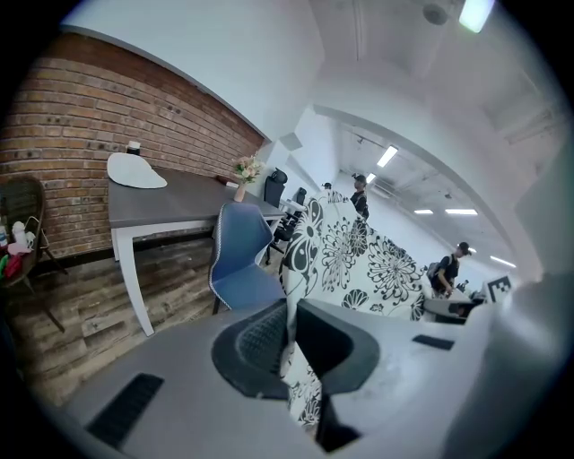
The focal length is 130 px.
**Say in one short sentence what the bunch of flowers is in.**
The flowers are in a vase.

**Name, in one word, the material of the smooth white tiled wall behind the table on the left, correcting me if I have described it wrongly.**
Brick

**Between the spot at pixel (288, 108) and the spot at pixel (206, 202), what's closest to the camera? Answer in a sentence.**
I'd say the spot at pixel (206, 202).

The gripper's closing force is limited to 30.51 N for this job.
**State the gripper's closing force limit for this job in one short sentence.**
The closing force limit is 30.51 N.

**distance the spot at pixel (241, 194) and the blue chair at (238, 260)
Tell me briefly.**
43.8 cm or so.

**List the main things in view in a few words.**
Table, chairs, flowers, patterned cloth, people, ceiling lights, gripper

